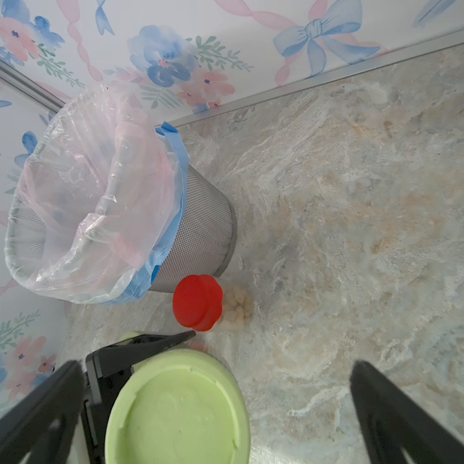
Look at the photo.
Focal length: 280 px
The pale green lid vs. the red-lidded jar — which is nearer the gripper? The jaws are nearer to one of the pale green lid and the red-lidded jar, namely the pale green lid.
